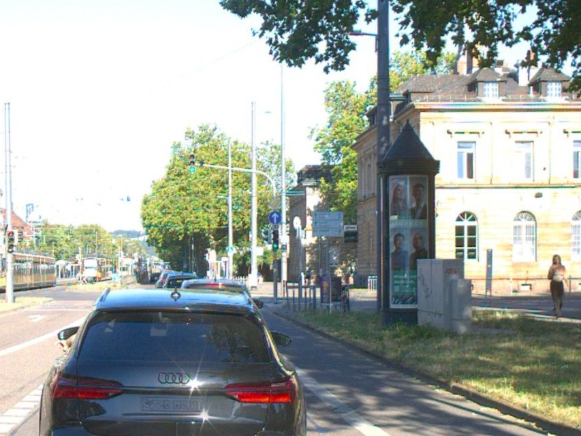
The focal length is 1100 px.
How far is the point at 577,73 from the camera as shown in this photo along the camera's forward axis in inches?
1033

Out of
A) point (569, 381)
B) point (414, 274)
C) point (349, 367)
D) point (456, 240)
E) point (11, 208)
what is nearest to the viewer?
point (569, 381)

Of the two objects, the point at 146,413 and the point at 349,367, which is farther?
the point at 349,367

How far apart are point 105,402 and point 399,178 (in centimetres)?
2368

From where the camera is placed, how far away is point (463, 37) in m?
26.4

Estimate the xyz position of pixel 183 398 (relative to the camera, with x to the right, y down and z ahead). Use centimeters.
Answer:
(-67, 108, 686)

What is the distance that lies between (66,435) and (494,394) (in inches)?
334

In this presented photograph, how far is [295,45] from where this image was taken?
72.3 ft

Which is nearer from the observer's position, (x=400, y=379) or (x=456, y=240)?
(x=400, y=379)

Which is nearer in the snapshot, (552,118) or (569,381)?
(569,381)

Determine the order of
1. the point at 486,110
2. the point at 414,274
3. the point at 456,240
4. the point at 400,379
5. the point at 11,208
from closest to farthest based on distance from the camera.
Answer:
the point at 400,379 < the point at 414,274 < the point at 11,208 < the point at 486,110 < the point at 456,240

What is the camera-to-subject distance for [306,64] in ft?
75.6

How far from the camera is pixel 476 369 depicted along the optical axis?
17.0 metres

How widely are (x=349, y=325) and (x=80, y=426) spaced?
22.6 metres

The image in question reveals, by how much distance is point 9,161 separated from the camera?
160 ft

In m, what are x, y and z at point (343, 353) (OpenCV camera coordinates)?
(1.08, 2.63, 22.60)

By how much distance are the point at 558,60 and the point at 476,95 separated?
39.0 meters

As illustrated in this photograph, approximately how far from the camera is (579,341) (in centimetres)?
2025

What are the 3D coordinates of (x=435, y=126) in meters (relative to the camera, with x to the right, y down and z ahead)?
(8.24, -5.00, 64.55)

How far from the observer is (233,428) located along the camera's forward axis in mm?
6749

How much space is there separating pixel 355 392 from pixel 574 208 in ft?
172

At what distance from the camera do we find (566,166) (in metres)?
65.4

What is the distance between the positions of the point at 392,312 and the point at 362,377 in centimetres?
1258
